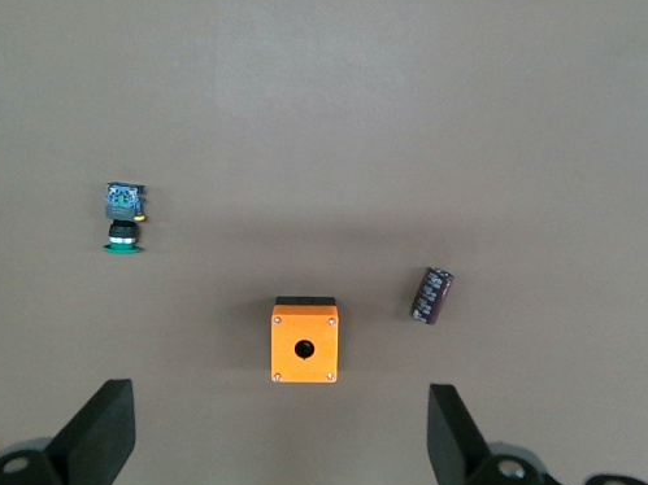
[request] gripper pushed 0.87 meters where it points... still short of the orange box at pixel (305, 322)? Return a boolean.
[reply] false
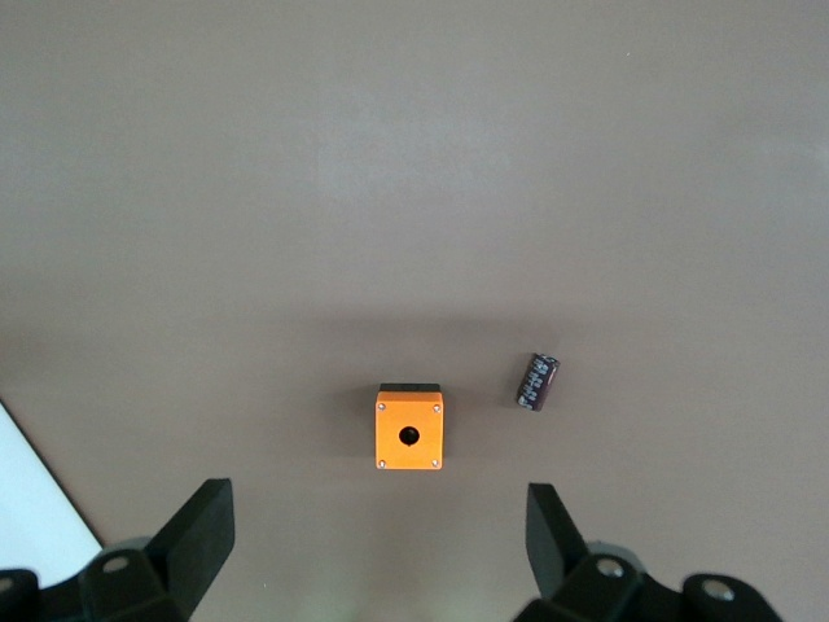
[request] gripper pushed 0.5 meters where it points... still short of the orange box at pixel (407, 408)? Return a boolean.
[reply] false
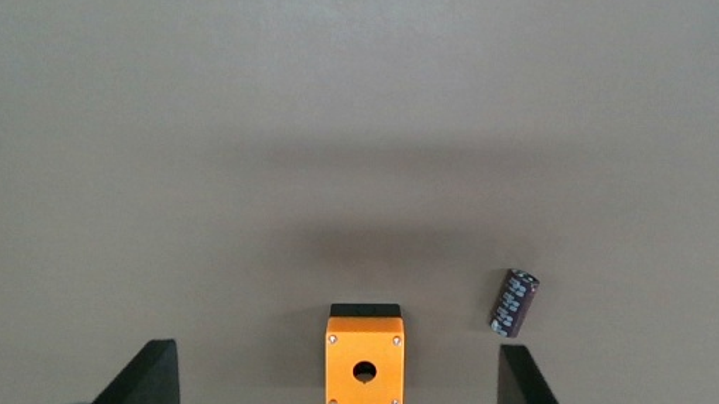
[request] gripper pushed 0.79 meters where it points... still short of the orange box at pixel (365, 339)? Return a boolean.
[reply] false
